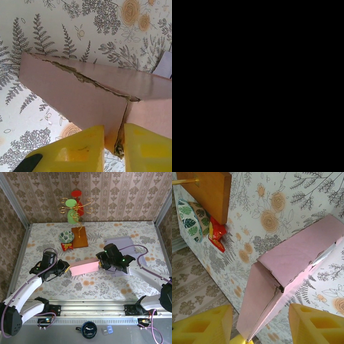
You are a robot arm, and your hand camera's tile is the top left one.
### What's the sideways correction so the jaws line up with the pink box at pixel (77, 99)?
Left: 2.3 centimetres.

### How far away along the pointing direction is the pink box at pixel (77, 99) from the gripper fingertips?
Approx. 2.2 centimetres.

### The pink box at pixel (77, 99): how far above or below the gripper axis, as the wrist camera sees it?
Up: 0.5 centimetres.

